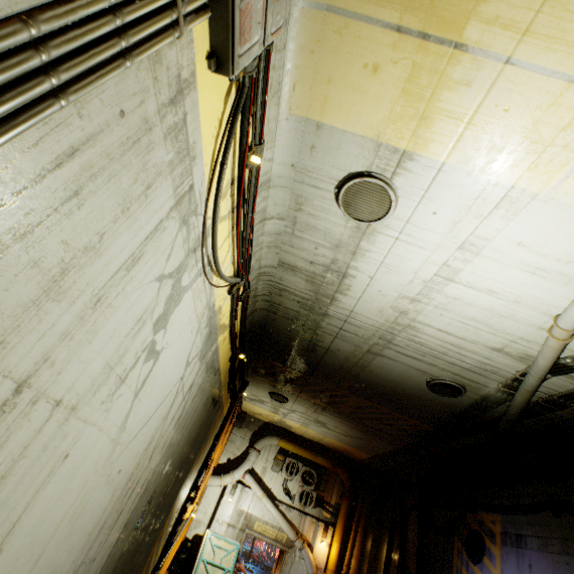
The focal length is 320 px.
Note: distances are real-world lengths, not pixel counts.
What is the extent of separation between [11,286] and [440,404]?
933 cm

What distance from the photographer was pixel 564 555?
6.76m

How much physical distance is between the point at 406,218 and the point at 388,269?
1.10m

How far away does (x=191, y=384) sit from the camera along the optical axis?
5.13m

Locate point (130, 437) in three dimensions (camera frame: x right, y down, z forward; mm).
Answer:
(-1730, 1664, 3455)

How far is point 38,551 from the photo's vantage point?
8.11ft

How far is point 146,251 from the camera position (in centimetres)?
243

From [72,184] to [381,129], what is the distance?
3.40 m

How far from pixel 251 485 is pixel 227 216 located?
580 inches

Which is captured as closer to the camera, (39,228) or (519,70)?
(39,228)

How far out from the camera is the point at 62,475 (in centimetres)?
242

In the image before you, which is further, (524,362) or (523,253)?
(524,362)

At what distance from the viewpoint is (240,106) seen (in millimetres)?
2790

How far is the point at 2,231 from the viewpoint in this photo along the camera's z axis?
1.32 metres

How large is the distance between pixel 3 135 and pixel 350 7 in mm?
3282

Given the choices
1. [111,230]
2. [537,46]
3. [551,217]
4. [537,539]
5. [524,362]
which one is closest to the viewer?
[111,230]

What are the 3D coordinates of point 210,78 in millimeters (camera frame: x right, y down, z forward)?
(-572, -1556, 2438)

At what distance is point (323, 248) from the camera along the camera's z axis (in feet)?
18.5

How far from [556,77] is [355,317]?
471 centimetres

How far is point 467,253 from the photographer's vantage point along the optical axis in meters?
4.72

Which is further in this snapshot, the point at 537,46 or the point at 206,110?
the point at 537,46

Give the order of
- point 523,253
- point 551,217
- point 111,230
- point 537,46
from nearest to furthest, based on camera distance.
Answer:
point 111,230, point 537,46, point 551,217, point 523,253

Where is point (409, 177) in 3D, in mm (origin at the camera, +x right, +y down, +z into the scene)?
(1541, -1374, 4168)
